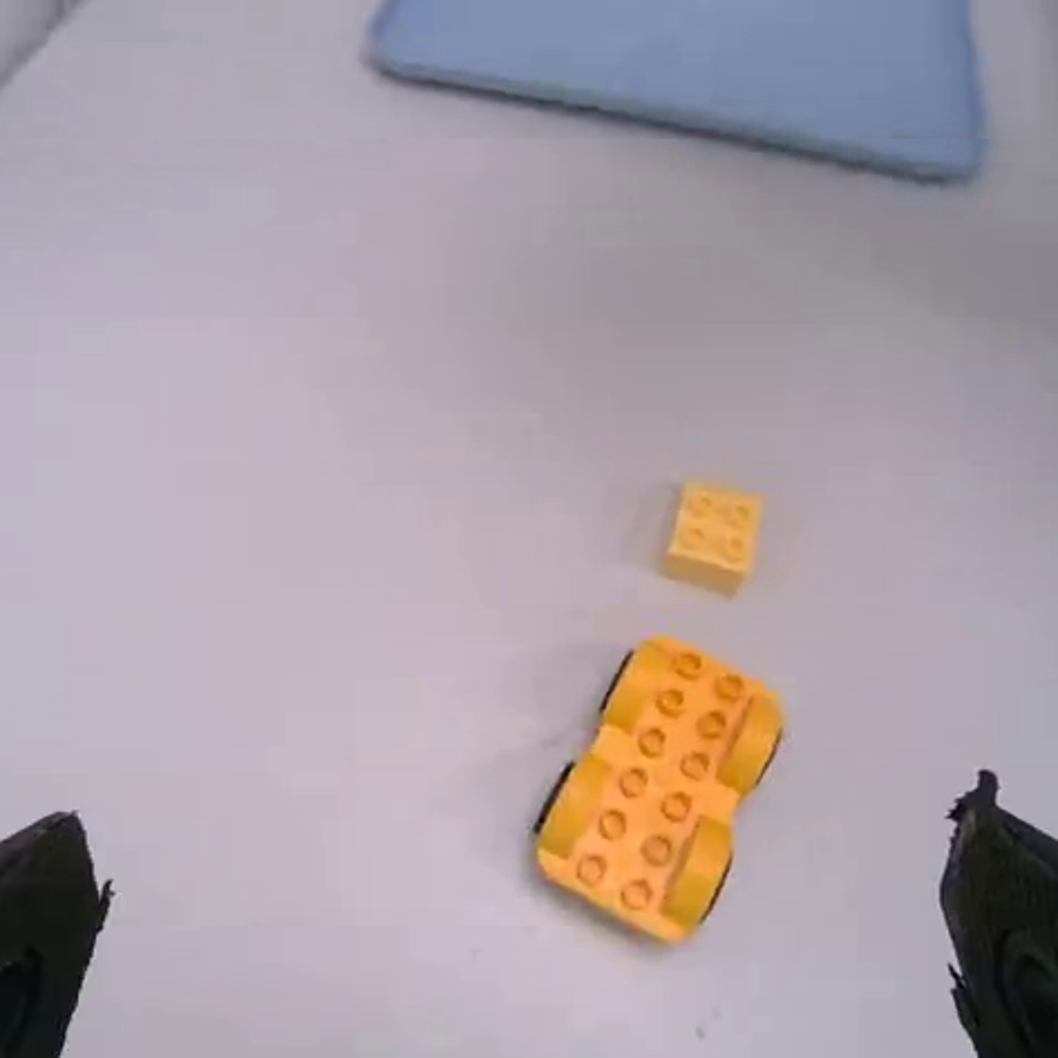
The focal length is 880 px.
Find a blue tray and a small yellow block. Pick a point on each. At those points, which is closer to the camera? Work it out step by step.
Blue tray: pixel (676, 63), depth ≈ 54.2 cm
Small yellow block: pixel (712, 540), depth ≈ 34.3 cm
Depths: 34.3 < 54.2
Closer: small yellow block
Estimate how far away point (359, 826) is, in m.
0.296
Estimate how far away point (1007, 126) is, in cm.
54.7
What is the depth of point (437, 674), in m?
0.327
